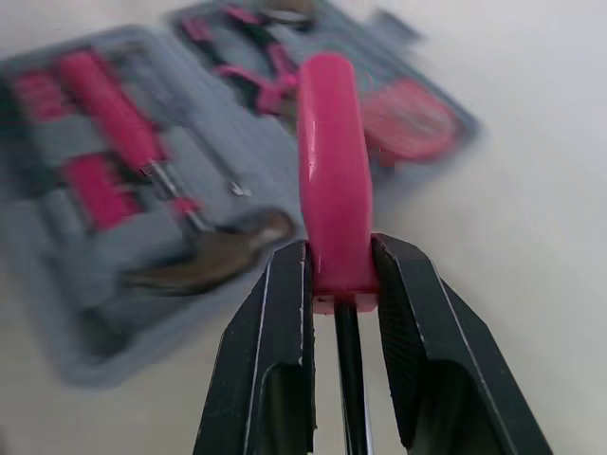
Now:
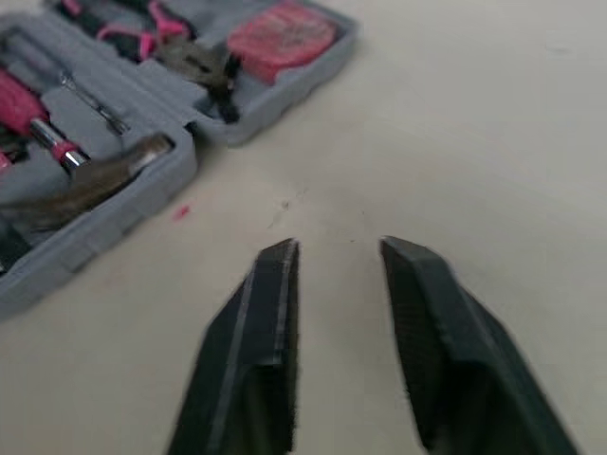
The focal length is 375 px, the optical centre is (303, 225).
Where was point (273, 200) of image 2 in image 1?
hidden
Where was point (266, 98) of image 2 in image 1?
[387, 192]
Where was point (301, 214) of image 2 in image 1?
hidden
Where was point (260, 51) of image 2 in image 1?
[383, 134]
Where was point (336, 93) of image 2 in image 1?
[448, 194]
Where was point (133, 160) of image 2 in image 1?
[254, 238]
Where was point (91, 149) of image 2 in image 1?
[208, 210]
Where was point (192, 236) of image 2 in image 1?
hidden
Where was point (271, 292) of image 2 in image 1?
on the gripper
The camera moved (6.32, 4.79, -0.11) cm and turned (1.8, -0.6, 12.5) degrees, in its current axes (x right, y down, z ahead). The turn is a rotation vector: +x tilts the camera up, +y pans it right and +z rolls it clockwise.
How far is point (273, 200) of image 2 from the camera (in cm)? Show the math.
In image 1: hidden, so can't triangulate
Depth ~ 18.1 cm
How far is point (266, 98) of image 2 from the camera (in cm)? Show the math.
In image 1: (387, 192)
Lens distortion: small
Corrected for the turn = (387, 192) rotated by (-1.8, 0.6, -12.5) degrees = (383, 186)
Disparity in x = 383 - 266 = 117 px
Pixels from centre = 383 - 303 = 80 px
Depth = (focal length * move right - pixels from centre * move ahead) / disparity = (375 * 6.32 - 80 * (-0.11)) / 117 = (2370 - (-8.8)) / 117 = 2378.8 / 117 = 20.3 cm
